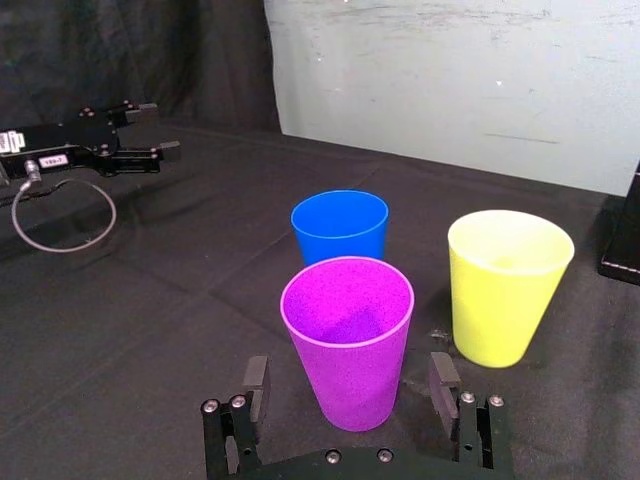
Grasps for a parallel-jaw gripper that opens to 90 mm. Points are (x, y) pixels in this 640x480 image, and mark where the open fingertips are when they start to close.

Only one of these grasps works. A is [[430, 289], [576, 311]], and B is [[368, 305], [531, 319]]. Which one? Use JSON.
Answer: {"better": "A", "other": "finger_hits_object"}

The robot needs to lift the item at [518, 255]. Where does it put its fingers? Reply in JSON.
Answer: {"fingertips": [[428, 266], [582, 297]]}

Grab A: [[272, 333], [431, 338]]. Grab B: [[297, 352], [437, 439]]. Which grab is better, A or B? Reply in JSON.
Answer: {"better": "A", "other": "finger_hits_object"}

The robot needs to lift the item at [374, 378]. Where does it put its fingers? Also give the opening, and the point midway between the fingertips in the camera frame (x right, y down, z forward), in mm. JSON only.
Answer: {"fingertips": [[267, 345], [433, 334]], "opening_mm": 86, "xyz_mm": [13, 48, 203]}

